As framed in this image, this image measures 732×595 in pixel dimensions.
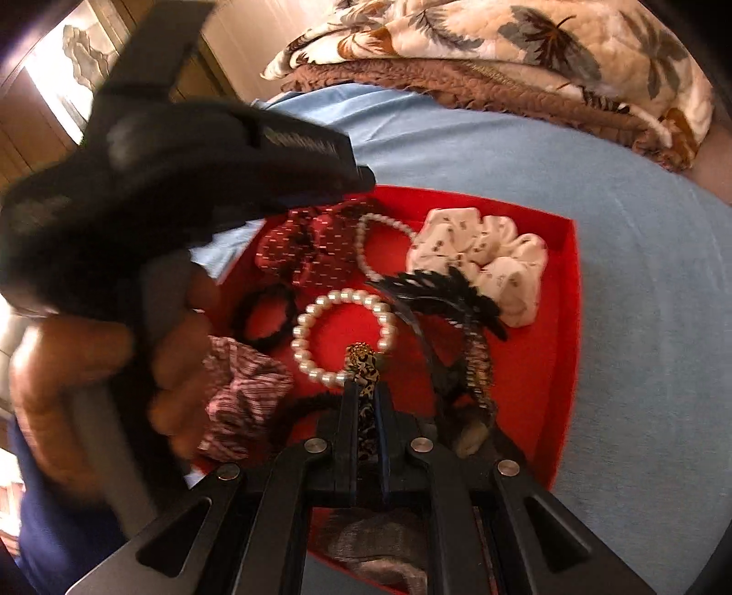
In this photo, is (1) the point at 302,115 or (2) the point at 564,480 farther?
(1) the point at 302,115

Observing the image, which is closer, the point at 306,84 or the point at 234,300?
the point at 234,300

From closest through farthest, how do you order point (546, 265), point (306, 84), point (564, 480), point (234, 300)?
point (564, 480)
point (546, 265)
point (234, 300)
point (306, 84)

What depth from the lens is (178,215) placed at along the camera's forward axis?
5.1cm

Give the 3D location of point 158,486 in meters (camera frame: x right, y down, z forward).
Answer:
(-0.069, 0.058, 0.063)

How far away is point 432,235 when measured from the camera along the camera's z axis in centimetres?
16.3

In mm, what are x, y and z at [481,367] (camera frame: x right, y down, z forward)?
(50, 22, 108)

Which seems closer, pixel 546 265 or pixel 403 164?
pixel 546 265

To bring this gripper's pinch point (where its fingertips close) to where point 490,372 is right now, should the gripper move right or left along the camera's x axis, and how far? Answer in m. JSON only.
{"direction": "right", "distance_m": 0.054}

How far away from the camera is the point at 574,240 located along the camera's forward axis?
135 millimetres

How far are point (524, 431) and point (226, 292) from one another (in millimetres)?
216

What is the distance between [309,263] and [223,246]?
146 millimetres

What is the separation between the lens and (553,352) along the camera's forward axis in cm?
13.7

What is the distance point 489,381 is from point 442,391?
21 mm

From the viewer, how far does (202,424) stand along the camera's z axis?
8.3cm

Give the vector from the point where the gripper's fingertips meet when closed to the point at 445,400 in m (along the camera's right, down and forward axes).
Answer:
(0.034, -0.001, -0.020)

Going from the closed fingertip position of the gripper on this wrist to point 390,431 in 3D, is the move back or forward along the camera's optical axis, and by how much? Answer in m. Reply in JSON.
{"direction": "back", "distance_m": 0.043}

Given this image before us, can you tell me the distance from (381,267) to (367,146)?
0.195m

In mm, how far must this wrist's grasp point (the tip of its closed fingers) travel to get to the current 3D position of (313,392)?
46

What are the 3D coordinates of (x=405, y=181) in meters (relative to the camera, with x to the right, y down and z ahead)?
(0.043, -0.130, 0.247)

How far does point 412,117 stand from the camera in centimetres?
32.1

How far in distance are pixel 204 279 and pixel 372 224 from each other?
15.3 cm

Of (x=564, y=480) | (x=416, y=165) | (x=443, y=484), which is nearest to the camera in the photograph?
(x=443, y=484)

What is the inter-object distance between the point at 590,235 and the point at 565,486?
0.190m

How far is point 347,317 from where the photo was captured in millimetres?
184

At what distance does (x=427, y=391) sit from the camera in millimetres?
148

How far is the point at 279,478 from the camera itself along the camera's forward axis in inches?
2.43
